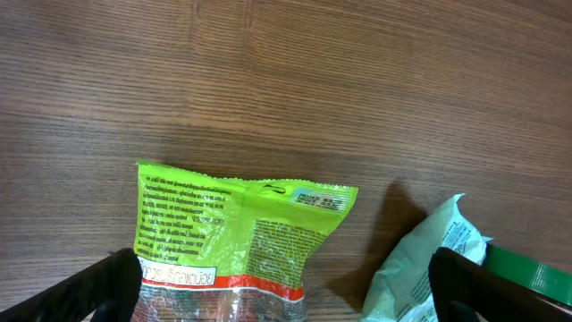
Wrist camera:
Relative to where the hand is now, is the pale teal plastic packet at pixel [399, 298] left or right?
right
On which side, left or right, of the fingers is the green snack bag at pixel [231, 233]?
left
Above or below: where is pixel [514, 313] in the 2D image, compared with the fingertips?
below
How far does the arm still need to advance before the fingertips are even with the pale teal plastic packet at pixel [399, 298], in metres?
0.077 metres
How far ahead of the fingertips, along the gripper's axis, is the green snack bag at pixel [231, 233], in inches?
2.8 inches
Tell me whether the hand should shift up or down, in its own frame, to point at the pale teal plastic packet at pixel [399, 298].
down
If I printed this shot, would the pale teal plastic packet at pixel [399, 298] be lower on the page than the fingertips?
yes
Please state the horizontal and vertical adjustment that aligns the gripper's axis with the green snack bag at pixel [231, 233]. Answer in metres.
left by 0.034 metres / down by 0.047 metres
